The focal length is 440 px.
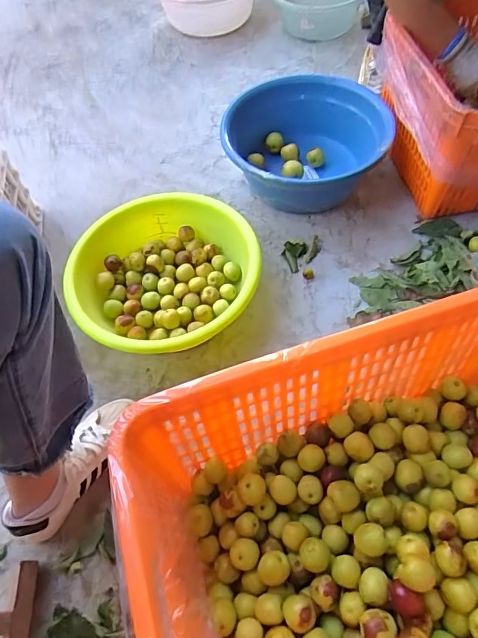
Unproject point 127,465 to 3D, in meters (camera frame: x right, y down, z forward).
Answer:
(-0.112, 0.147, 0.448)

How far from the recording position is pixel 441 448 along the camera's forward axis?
1.964 feet

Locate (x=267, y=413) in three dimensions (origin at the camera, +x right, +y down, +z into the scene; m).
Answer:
(0.036, 0.119, 0.561)

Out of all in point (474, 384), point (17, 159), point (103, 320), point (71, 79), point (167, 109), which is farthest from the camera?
point (71, 79)

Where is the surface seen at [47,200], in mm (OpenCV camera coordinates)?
(-436, -269, 1008)

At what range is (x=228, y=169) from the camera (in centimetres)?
103.7

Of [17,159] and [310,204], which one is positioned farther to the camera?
[17,159]

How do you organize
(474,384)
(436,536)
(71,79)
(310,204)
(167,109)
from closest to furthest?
(436,536)
(474,384)
(310,204)
(167,109)
(71,79)

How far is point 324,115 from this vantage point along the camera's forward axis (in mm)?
997

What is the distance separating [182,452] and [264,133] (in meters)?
0.79

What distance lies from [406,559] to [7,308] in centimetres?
47.8

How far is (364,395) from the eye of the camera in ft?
2.01

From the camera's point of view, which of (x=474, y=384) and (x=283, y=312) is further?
(x=283, y=312)

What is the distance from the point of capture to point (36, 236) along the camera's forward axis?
0.41 metres

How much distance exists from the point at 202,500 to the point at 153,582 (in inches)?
8.04

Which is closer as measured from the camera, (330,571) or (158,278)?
(330,571)

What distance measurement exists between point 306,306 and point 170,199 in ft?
1.10

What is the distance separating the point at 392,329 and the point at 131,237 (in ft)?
1.90

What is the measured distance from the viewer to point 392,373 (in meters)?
0.58

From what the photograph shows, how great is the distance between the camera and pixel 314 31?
1.35m

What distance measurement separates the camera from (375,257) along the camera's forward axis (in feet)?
2.88

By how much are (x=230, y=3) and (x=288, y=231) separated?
92.8 cm

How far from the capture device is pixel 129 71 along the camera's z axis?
4.302 ft
